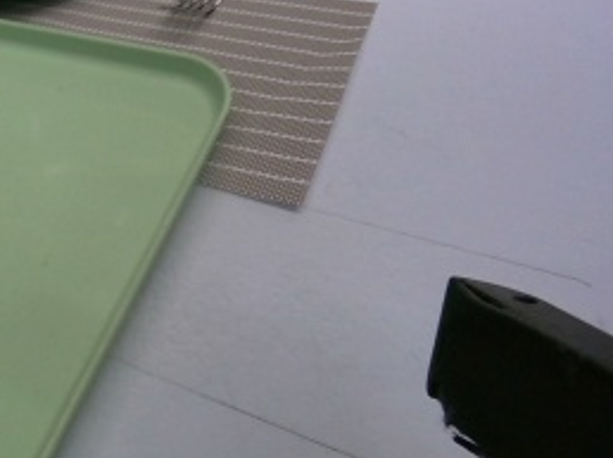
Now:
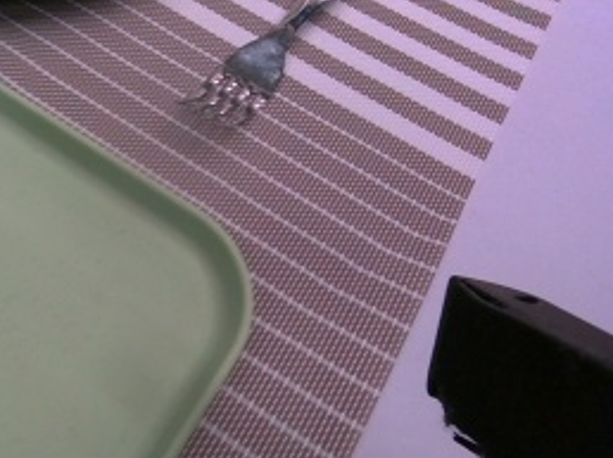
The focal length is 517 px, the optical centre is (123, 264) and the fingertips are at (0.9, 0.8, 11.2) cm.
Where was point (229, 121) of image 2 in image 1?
[199, 17]
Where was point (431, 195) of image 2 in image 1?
[346, 19]
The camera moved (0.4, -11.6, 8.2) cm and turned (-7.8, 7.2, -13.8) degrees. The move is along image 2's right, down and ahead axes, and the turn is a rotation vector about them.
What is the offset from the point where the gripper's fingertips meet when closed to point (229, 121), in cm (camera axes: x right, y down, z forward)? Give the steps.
Same point in image 1: (199, 17)
Lens distortion: small
With the camera's turn undone = (199, 17) rotated by (7.8, -7.2, 13.8) degrees = (206, -50)
Disparity in y = -50 − 121 = -171 px
Pixels from centre = -50 − 264 = -314 px
Depth = (focal length × move down − pixels from centre × move ahead) / disparity = (517 × (-11.6) − (-314) × 8.2) / (-171) = (-5997.2 − (-2574.8)) / (-171) = -3422.4 / (-171) = 20.0 cm
Right of the camera = (x − centre x) × depth / focal length = (229 − 123) × 20.0 / 517 = 4.1 cm
Down from the camera = (y − centre y) × depth / focal length = (121 − 264) × 20.0 / 517 = -5.5 cm
From the fingertips = (right, down, depth) − fingertips = (4.1, -5.5, 20.0) − (0.9, 0.8, 11.2) = (3.2, -6.3, 8.8) cm
Between the fingers? no
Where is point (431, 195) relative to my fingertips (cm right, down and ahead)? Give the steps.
Same point in image 1: (346, 19)
Lens distortion: small
With the camera's turn undone = (346, 19) rotated by (7.8, -7.2, 13.8) degrees = (345, -1)
Disparity in y = -1 − 195 = -196 px
Pixels from centre = -1 − 264 = -265 px
Depth = (focal length × move down − pixels from centre × move ahead) / disparity = (517 × (-11.6) − (-265) × 8.2) / (-196) = (-5997.2 − (-2173)) / (-196) = -3824.2 / (-196) = 19.5 cm
Right of the camera = (x − centre x) × depth / focal length = (431 − 123) × 19.5 / 517 = 11.6 cm
Down from the camera = (y − centre y) × depth / focal length = (195 − 264) × 19.5 / 517 = -2.6 cm
From the fingertips = (right, down, depth) − fingertips = (11.6, -2.6, 19.5) − (0.9, 0.8, 11.2) = (10.7, -3.4, 8.3) cm
Between the fingers? no
